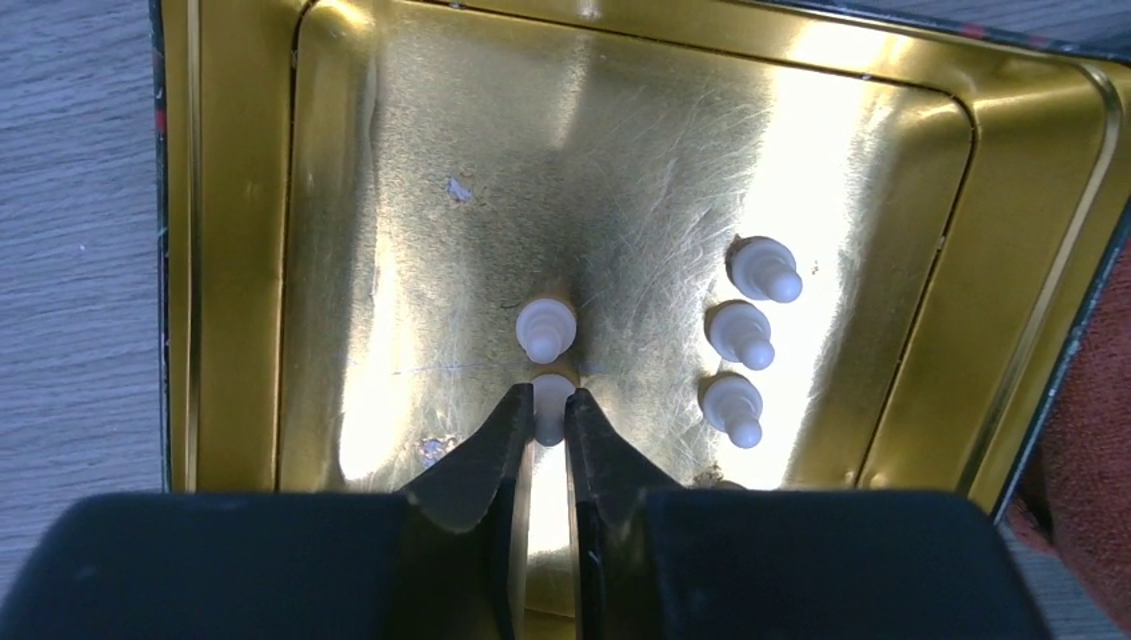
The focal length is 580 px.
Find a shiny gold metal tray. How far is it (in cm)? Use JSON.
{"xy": [442, 159], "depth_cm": 14.9}
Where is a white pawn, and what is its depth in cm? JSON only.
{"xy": [740, 326], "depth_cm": 14.7}
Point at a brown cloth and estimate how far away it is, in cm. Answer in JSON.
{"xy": [1070, 510], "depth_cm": 12.7}
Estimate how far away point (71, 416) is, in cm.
18.0
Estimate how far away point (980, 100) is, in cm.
12.9
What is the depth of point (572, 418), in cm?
11.9
